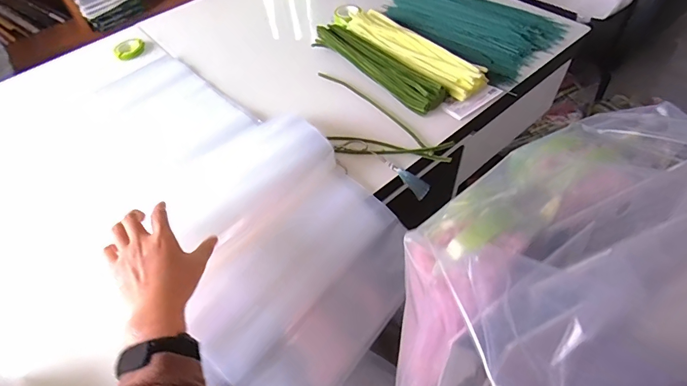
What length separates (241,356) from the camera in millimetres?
504

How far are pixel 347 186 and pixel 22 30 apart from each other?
2.331 meters

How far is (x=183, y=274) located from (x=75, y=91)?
2.293 ft

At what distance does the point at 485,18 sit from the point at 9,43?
2319 millimetres

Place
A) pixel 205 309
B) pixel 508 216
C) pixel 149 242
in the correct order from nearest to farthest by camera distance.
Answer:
pixel 508 216 < pixel 149 242 < pixel 205 309

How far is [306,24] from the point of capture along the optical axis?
1107mm

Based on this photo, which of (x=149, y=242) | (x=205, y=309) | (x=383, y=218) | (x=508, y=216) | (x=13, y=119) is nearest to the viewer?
(x=508, y=216)

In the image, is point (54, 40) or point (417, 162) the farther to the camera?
point (54, 40)

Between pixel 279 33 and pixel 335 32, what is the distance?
0.405 m

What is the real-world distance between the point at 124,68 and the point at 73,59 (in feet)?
0.425

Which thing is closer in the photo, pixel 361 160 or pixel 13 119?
pixel 361 160

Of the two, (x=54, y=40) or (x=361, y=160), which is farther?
(x=54, y=40)

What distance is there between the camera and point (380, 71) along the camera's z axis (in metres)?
0.728

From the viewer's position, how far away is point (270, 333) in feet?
1.768

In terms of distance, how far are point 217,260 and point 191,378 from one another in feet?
0.723

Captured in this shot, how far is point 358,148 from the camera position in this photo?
641mm

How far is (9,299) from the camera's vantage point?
619 mm

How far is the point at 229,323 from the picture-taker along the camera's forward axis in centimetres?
51.5

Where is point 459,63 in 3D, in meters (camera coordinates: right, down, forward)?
(0.208, -0.233, 0.713)

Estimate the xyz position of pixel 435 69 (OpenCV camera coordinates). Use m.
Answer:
(0.169, -0.227, 0.729)

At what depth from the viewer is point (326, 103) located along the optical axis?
80.4 centimetres

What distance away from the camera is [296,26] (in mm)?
1115

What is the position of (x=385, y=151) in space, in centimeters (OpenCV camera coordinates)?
(6.7, -6.6, 63.3)
